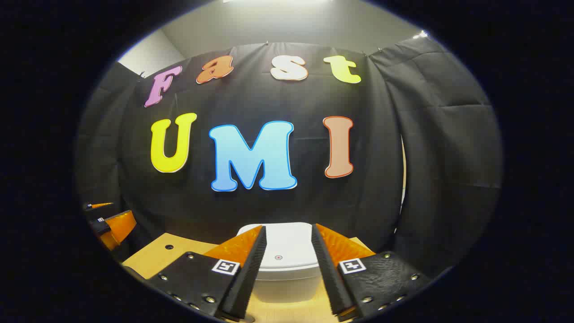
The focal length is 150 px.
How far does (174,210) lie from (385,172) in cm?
104.9

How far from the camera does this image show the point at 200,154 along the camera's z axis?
506 millimetres

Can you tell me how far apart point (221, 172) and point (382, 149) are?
28.28 inches

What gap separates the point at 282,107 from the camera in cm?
53.8

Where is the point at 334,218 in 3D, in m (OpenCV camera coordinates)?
(0.219, 0.281, 0.609)

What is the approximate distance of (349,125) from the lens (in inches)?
22.38

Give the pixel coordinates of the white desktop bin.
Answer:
(287, 269)

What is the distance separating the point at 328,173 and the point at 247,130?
376 mm

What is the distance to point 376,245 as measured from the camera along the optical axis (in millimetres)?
599

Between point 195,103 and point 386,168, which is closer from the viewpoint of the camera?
point 195,103

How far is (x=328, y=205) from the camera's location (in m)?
0.60

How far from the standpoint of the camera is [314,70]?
0.57 meters

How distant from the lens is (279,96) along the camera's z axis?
0.54 metres

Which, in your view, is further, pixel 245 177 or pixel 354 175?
pixel 354 175

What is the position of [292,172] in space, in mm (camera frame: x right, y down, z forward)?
(15, 30, 541)

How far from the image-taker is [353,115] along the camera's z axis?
579 mm

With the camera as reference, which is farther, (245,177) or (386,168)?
(386,168)

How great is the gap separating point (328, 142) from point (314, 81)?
13.77 inches
